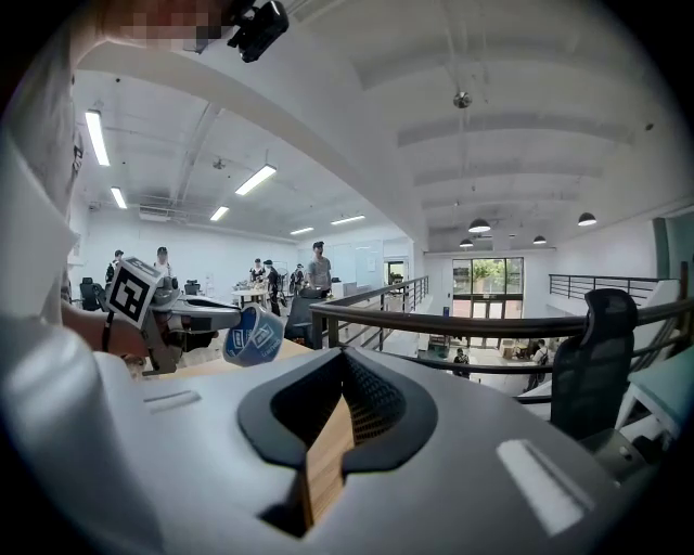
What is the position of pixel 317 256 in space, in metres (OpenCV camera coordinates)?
(-0.548, -0.286, 3.036)

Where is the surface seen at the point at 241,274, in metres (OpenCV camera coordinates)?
(-4.155, 0.132, 5.831)

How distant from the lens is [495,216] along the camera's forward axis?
195.02 inches

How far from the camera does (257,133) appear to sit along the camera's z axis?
7.165ft

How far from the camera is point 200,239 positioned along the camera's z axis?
4638 mm

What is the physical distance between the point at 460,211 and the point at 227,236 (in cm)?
893.1

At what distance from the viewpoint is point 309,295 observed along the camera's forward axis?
2.163 meters

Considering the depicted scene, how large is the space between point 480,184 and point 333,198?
448.7cm

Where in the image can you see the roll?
(255,335)

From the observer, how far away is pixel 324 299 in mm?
2138

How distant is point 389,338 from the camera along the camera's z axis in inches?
101.91

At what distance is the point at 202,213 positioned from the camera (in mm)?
4498

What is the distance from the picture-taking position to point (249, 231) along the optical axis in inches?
233.80

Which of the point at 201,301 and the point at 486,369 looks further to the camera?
the point at 486,369

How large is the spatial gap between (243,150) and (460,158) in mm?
4606

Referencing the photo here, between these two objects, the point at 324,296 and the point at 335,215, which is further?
the point at 335,215

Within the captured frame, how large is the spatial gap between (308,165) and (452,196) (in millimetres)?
4377

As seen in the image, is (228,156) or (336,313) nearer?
(336,313)
